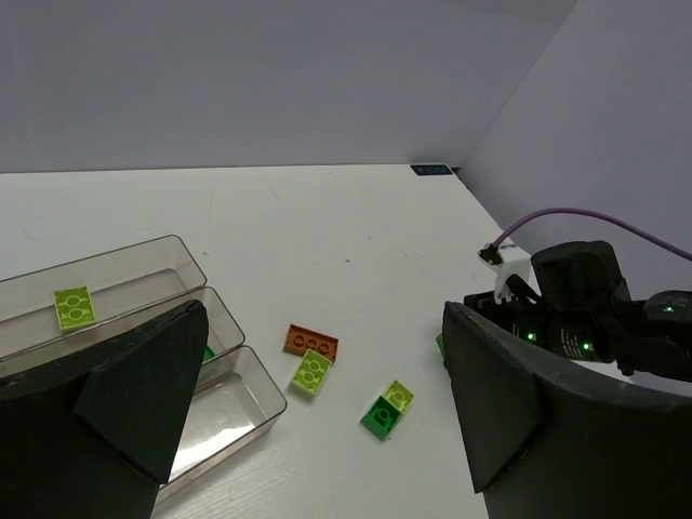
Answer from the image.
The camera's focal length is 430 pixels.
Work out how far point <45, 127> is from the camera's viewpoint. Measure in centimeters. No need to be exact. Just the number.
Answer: 50
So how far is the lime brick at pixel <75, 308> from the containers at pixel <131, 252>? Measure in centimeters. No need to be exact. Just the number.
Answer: 8
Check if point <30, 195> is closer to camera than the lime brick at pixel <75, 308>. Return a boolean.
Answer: False
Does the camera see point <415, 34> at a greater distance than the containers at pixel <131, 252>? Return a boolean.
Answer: True
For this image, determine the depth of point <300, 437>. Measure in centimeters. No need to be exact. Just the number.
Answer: 45
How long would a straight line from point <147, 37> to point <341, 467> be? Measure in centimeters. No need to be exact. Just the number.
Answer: 52
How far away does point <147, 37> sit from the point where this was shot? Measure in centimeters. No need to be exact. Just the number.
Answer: 48
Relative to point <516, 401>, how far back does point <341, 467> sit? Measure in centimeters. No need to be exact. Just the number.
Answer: 36
